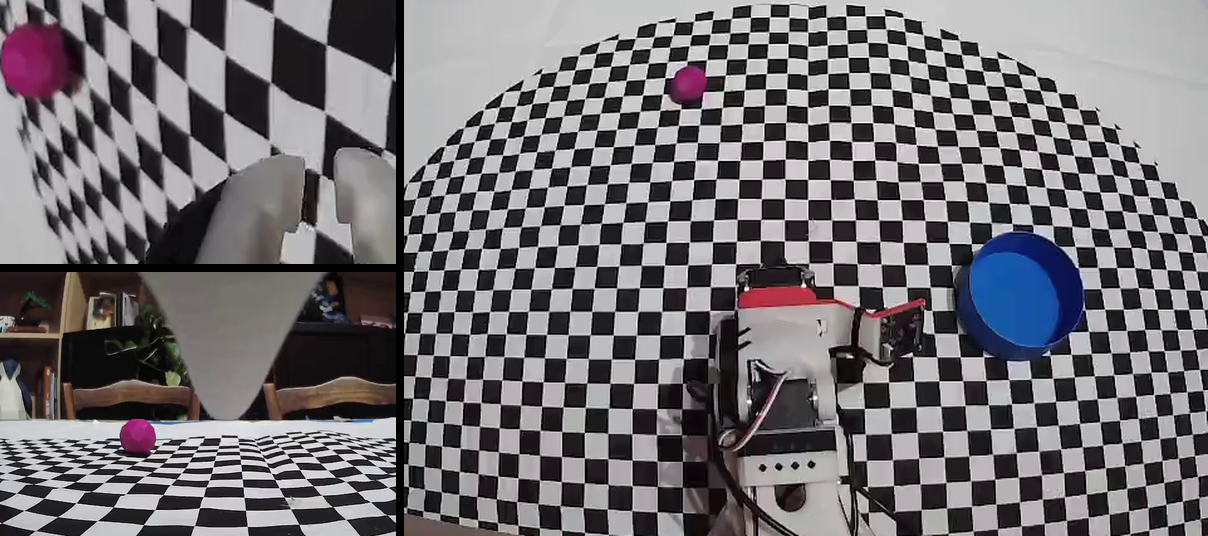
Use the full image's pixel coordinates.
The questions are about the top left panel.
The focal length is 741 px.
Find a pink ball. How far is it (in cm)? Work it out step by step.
Location: (35, 61)
Edges: (36, 24), (36, 96)
Span in pixels = 96 − 24 = 72 px
Actual span ≈ 3.1 cm
Distance = focal length × actual span / span in pixels = 741 × 3.1 / 72 = 31.9 cm
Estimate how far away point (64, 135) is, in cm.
35.2
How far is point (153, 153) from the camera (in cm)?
27.4
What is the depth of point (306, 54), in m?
0.184
